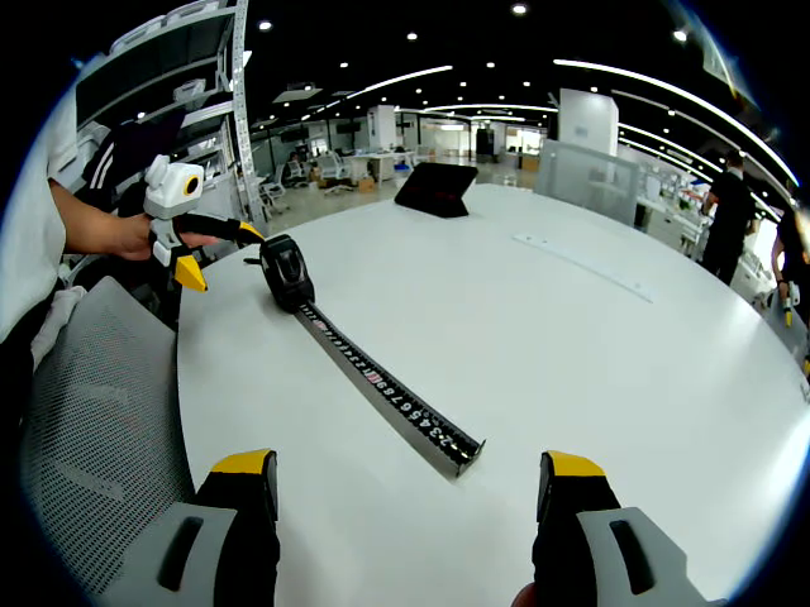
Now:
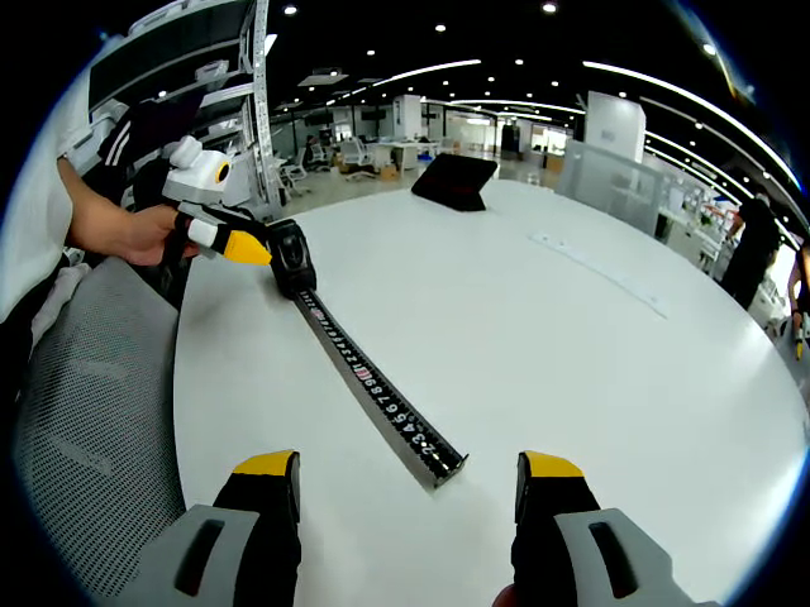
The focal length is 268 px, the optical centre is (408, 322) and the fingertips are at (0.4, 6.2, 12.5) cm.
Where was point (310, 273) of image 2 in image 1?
[308, 286]
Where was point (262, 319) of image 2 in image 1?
[263, 333]
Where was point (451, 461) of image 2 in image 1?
[469, 449]
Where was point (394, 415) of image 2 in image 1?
[409, 413]
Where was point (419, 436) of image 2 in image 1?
[436, 430]
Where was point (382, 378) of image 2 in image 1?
[393, 380]
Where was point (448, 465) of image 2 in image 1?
[467, 453]
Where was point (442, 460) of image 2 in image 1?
[460, 449]
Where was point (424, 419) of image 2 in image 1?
[439, 413]
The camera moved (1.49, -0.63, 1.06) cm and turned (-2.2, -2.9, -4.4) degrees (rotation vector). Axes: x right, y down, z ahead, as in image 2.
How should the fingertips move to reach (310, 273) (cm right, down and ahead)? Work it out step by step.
In image 1: (308, 286)
Lens distortion: small
Corrected for the turn = (308, 286) rotated by (2.2, 2.9, 4.4) degrees = (326, 269)
Shift in x = 326 - 310 = 16 px
Pixels from centre = 326 - 408 = -82 px
Depth = (focal length * move right - pixels from centre * move ahead) / shift = (268 * 1.49 - (-82) * 1.06) / 16 = (399.32 - (-86.92)) / 16 = 486.24 / 16 = 30.4 cm
Right of the camera: about -11.8 cm
Down from the camera: about -5.9 cm
From the fingertips = (right, down, depth) - fingertips = (-11.8, -5.9, 30.4) - (0.4, 6.2, 12.5) = (-12.2, -12.1, 17.9) cm
Would closing now pinch that exact spot? no
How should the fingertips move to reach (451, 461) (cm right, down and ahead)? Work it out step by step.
In image 1: (469, 449)
Lens distortion: large, but it mostly cancels out here
Corrected for the turn = (469, 449) rotated by (2.2, 2.9, 4.4) degrees = (473, 443)
Shift in x = 473 - 451 = 22 px
Pixels from centre = 473 - 408 = 65 px
Depth = (focal length * move right - pixels from centre * move ahead) / shift = (268 * 1.49 - 65 * 1.06) / 22 = (399.32 - 68.9) / 22 = 330.42 / 22 = 15.0 cm
Right of the camera: about 2.6 cm
Down from the camera: about 8.7 cm
From the fingertips = (right, down, depth) - fingertips = (2.6, 8.7, 15.0) - (0.4, 6.2, 12.5) = (2.2, 2.5, 2.5) cm
Would closing now pinch that exact spot? no
